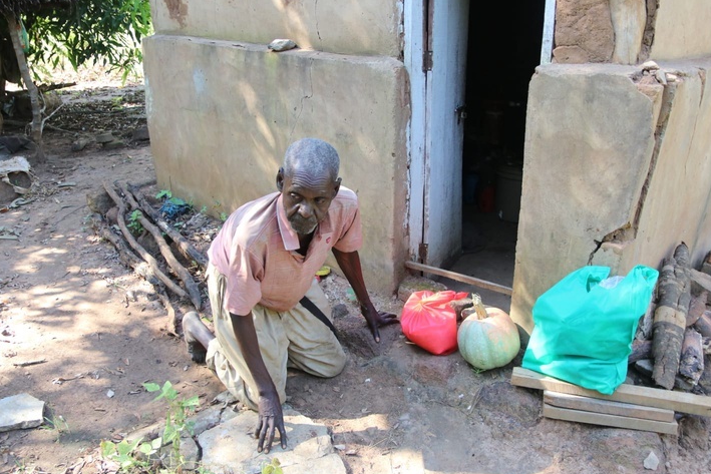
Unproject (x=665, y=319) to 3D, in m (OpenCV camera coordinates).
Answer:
(1.64, 0.43, 3.12)

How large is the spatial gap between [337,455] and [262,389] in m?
0.47

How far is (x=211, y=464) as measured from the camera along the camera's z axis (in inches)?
105

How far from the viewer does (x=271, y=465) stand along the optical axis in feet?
8.33

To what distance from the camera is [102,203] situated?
5907mm

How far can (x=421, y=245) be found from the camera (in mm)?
4103

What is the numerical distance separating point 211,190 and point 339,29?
7.25ft

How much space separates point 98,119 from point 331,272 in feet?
25.3

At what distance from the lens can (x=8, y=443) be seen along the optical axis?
2.91 meters

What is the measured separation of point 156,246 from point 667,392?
13.2ft

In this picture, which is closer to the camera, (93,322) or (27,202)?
(93,322)

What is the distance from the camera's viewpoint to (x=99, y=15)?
909cm

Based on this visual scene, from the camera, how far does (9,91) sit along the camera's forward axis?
1098cm

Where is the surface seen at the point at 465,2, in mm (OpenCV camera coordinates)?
(728, -1548, 3904)

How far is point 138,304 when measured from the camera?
4.34 meters

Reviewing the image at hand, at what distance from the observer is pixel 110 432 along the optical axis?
3036 millimetres

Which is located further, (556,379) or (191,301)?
(191,301)

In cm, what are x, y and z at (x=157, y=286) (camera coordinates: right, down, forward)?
(-145, 36, 434)

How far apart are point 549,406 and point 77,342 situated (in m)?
2.93

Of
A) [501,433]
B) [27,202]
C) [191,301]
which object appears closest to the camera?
[501,433]

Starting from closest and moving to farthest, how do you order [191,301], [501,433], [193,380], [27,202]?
[501,433]
[193,380]
[191,301]
[27,202]

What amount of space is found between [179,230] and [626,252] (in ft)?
12.6

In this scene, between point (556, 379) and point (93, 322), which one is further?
point (93, 322)
